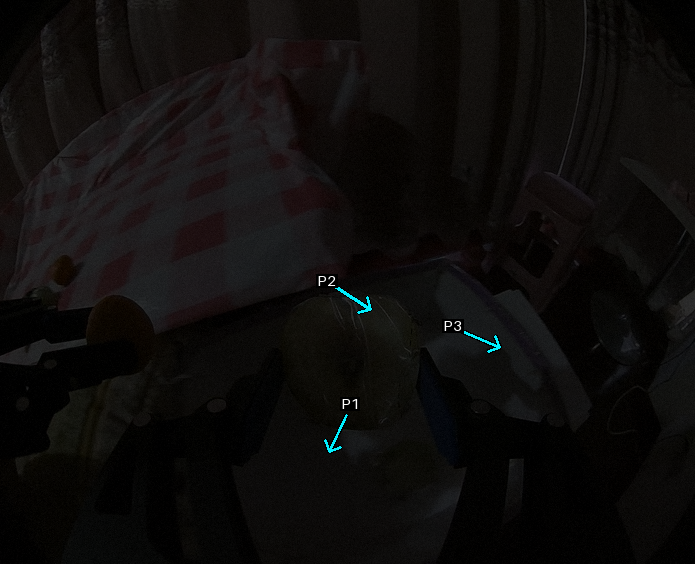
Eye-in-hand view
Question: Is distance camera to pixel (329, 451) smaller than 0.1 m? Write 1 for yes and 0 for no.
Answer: 0

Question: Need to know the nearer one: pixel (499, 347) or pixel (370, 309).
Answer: pixel (370, 309)

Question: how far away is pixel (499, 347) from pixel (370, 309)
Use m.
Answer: 0.203 m

